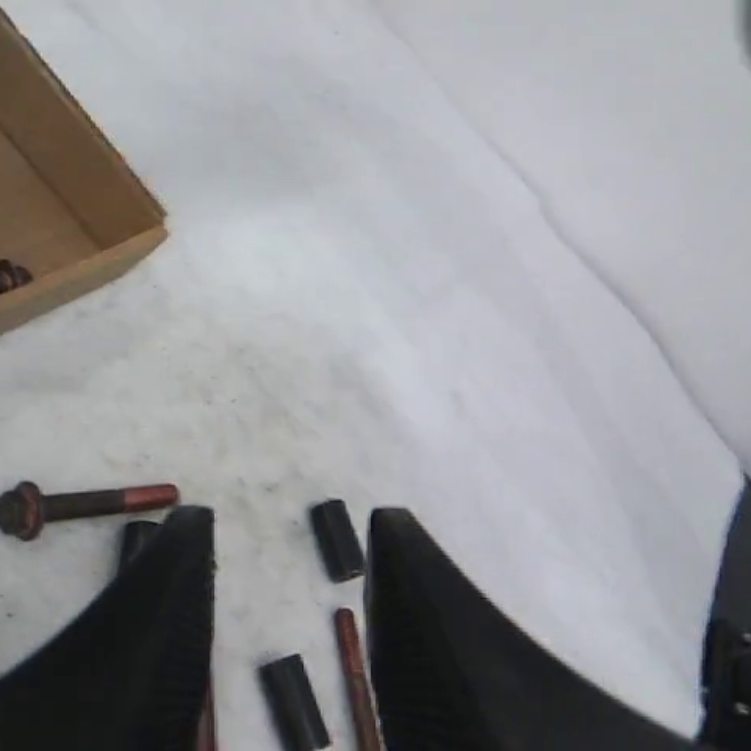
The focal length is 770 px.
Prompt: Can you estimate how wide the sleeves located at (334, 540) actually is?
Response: Side to side, the width of the sleeves located at (334, 540) is about 18 mm.

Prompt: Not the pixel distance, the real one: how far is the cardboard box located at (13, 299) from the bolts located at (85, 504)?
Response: Going straight from the cardboard box located at (13, 299) to the bolts located at (85, 504) covers 78 mm.

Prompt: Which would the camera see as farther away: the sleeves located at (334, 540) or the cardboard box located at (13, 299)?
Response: As for the sleeves located at (334, 540) and the cardboard box located at (13, 299), the farther away is the sleeves.

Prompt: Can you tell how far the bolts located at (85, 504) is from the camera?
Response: The depth of the bolts located at (85, 504) is 282 mm.

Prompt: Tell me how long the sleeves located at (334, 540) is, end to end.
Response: The longest measurement of the sleeves located at (334, 540) is around 36 mm.

